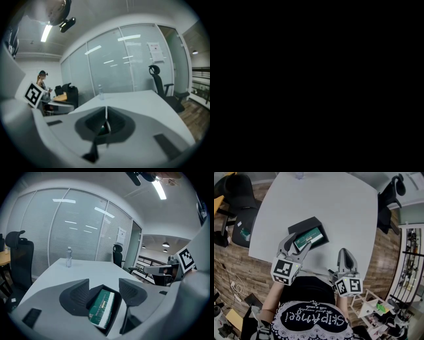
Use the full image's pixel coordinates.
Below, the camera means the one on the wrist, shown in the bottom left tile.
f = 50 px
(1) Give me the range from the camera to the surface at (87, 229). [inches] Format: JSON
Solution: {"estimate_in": 37.9}
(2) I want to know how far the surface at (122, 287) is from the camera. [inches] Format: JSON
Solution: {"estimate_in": 3.1}
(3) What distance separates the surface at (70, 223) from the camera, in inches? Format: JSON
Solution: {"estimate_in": 30.3}
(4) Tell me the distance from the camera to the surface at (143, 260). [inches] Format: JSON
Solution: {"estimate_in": 84.4}
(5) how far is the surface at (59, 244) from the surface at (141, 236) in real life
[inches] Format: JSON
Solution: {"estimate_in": 120.1}
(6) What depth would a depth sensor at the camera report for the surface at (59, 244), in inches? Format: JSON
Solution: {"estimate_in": 30.5}
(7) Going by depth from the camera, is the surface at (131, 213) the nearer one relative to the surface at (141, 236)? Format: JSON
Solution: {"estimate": true}
